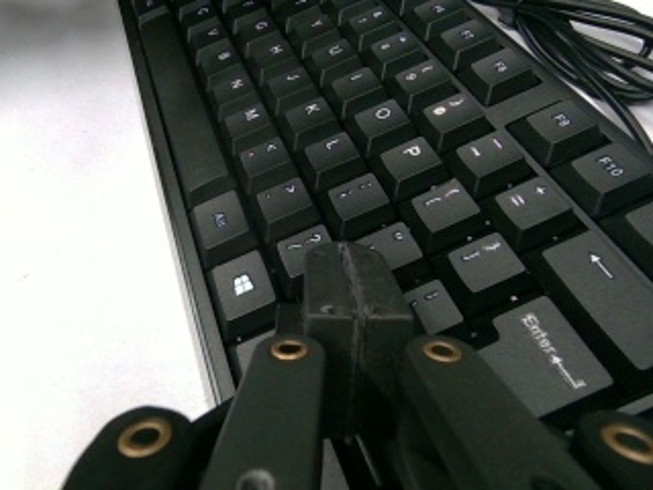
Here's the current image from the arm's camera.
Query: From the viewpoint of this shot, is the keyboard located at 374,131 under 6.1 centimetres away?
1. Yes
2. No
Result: 2. No
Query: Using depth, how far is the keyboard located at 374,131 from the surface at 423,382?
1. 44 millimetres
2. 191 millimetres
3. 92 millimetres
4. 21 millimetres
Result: 3. 92 millimetres
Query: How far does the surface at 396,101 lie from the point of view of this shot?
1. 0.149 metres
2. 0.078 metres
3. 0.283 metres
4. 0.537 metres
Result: 1. 0.149 metres
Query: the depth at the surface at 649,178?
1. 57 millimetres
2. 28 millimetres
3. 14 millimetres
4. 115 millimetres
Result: 4. 115 millimetres
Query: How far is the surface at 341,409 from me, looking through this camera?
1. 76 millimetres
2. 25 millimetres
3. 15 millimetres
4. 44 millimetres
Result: 1. 76 millimetres
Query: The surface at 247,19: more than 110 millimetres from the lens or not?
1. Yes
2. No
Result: 1. Yes
